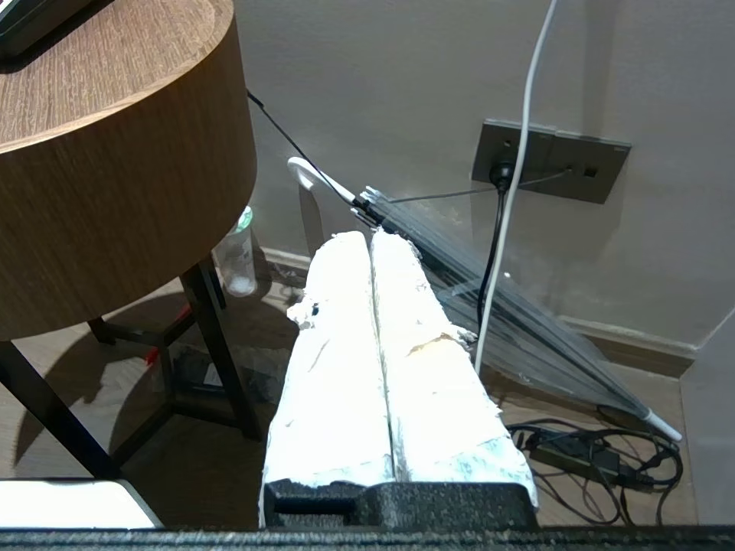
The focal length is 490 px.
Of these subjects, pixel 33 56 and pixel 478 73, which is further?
pixel 478 73

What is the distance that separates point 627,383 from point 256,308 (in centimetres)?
66.8

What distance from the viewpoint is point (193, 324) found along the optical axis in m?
0.876

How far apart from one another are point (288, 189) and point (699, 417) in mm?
720

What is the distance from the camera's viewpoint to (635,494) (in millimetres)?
731

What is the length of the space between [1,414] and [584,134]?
0.977 m

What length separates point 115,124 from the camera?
0.291m

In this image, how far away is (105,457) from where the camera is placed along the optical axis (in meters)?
0.649

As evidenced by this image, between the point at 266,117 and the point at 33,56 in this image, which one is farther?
the point at 266,117

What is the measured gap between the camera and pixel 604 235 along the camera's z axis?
704 mm

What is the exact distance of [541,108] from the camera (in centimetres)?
59.4

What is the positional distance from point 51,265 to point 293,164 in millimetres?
469

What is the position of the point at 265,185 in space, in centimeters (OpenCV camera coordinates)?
(-17.5, -15.0, 81.7)

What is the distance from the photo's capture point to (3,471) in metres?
0.718

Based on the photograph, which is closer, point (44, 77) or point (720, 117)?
point (44, 77)

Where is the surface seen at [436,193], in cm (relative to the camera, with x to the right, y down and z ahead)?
(9.6, -11.7, 71.8)

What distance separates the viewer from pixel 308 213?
83.4cm
